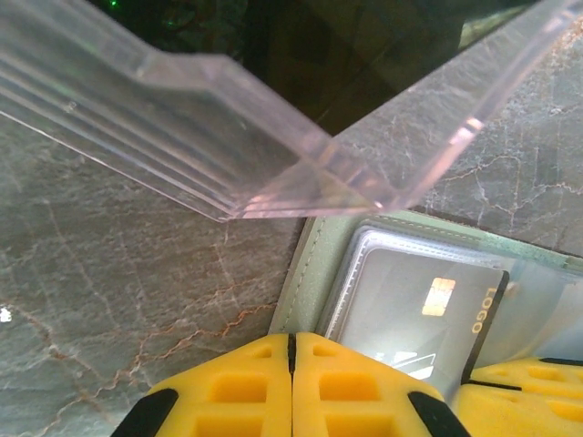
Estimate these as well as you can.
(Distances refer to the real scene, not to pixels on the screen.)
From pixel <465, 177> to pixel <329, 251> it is 5 centimetres.
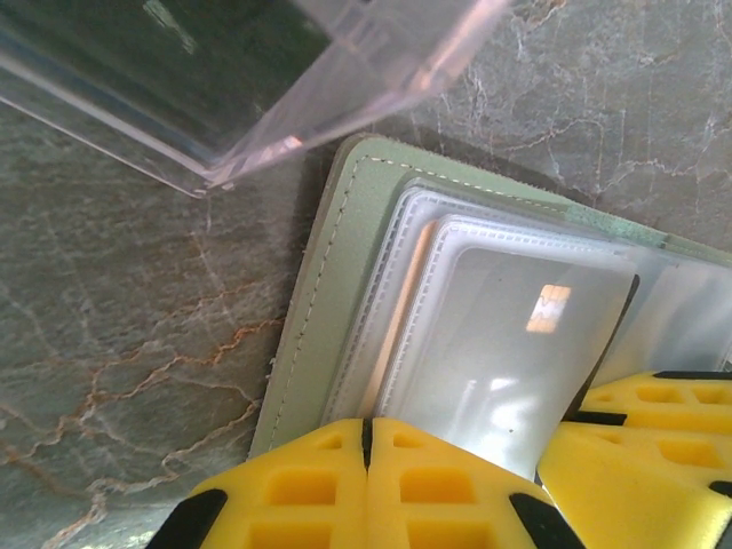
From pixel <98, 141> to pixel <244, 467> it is 5 centimetres.
